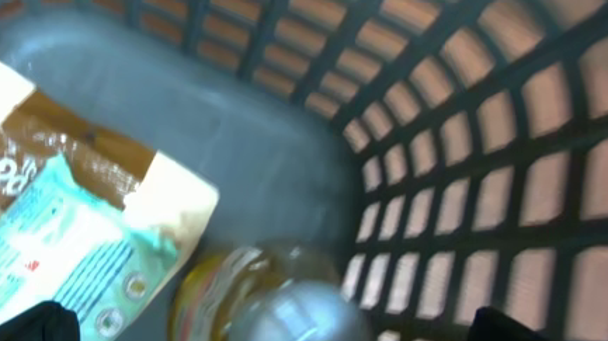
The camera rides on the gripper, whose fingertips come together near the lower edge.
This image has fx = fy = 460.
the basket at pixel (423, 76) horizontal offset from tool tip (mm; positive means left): -73
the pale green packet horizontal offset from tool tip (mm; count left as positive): +92
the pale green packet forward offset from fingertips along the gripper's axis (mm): 95
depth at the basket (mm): 211
